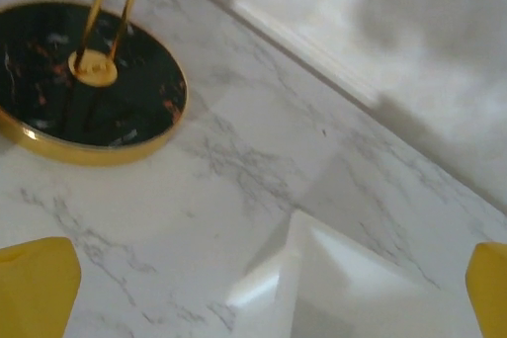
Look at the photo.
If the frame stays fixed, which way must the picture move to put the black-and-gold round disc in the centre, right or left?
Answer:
Right
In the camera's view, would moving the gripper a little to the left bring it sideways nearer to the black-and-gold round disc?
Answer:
Yes
